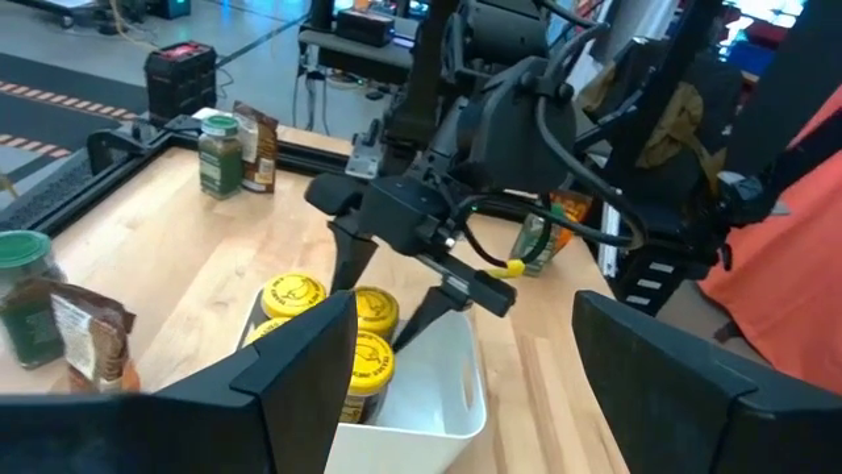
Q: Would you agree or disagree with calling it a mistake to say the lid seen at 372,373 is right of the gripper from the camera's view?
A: agree
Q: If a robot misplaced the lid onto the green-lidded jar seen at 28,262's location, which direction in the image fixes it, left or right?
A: right
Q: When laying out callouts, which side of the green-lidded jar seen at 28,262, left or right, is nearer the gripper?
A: right
